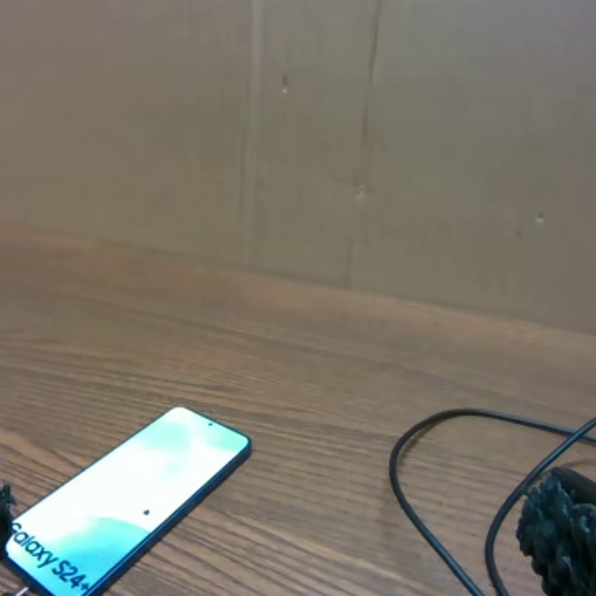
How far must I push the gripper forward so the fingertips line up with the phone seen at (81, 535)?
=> 0.146 m.
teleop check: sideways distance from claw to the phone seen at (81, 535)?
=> For the phone seen at (81, 535): 0.112 m left.
